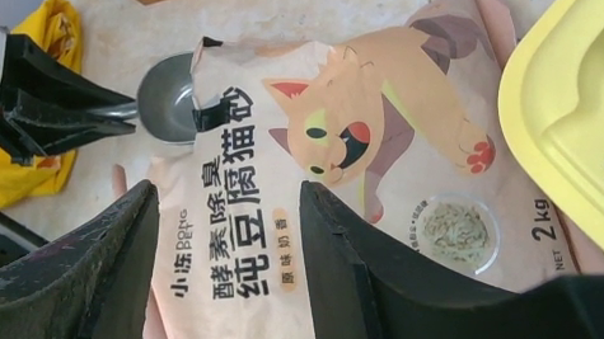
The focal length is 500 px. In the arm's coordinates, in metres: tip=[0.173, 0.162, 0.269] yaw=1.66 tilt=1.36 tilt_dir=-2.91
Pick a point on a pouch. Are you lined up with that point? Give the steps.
Pouch: at (346, 130)
Where the gripper would land if it went straight down: (440, 284)
Gap right in the image: about -0.025 m
Gap up in the image: about 0.091 m
Image right, in the arm's axes = (cos(yaw), sin(yaw)) = (cos(1.66), sin(1.66)) = (-0.089, 0.996)
Image up, in the arm's axes = (-sin(yaw), cos(yaw)) = (-0.996, -0.089)
Move = gap right * image right + gap up * image up = -0.025 * (-0.089, 0.996) + 0.091 * (-0.996, -0.089) = (-0.088, -0.033) m
Goal = tip + move = (0.173, 0.162) + (-0.088, -0.033) = (0.085, 0.129) m
Distance to move = sqrt((-0.088)^2 + (-0.033)^2) = 0.094 m
Lined up (within 0.02 m)? 0.094 >= 0.02, so no
